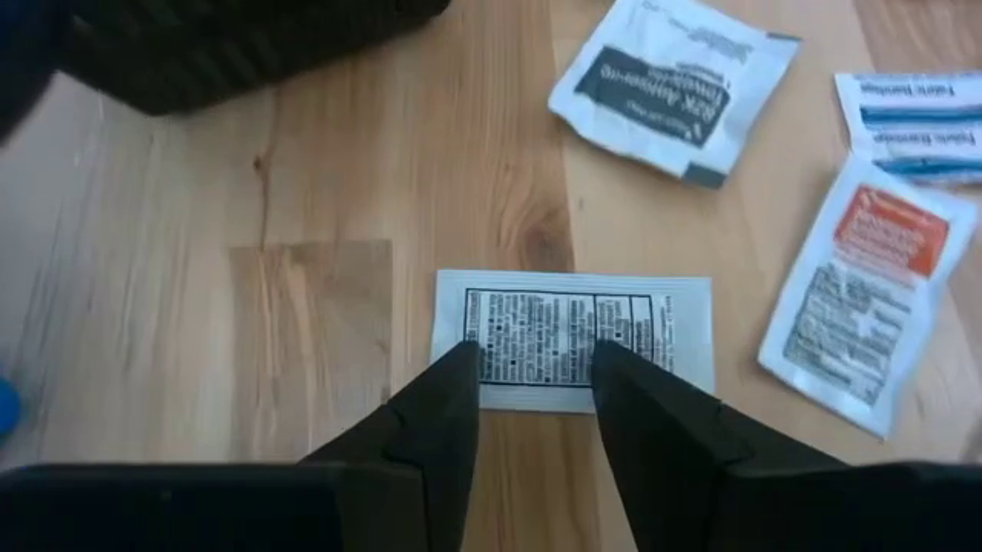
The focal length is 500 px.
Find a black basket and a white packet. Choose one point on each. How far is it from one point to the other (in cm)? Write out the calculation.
Black basket: pixel (172, 54), depth ~ 10.9 cm
White packet: pixel (881, 253), depth ~ 11.8 cm
Difference in the image plane ~ 17.0 cm
Depth difference = 11.8 - 10.9 = 0.9 cm
Distance = sqrt(difference in the image plane**2 + depth difference**2) = sqrt(17.0**2 + 0.9**2) = 17.0 cm
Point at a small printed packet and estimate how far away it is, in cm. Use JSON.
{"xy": [912, 114], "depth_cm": 12.8}
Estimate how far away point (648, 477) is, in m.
0.078
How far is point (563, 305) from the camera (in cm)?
11.5
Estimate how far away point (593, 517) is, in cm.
10.3
